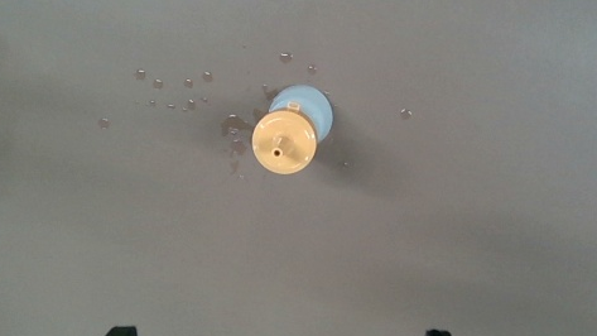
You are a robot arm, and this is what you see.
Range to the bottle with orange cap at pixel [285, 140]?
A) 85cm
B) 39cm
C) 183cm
B

